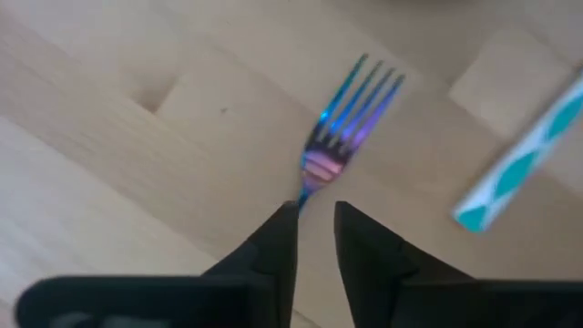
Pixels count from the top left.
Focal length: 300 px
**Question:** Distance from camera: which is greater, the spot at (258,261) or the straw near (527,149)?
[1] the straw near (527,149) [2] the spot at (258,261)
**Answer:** 1

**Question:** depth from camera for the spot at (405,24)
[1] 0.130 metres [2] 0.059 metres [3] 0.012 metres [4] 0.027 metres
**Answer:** 1

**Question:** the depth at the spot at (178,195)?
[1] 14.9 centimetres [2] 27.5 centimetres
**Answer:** 1

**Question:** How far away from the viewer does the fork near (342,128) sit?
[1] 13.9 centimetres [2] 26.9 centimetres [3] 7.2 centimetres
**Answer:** 1

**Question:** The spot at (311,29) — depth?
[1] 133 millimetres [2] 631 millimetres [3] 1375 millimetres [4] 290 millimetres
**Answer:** 1

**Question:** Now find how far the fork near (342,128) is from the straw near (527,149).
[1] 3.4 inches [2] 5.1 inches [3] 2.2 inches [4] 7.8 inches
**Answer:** 1

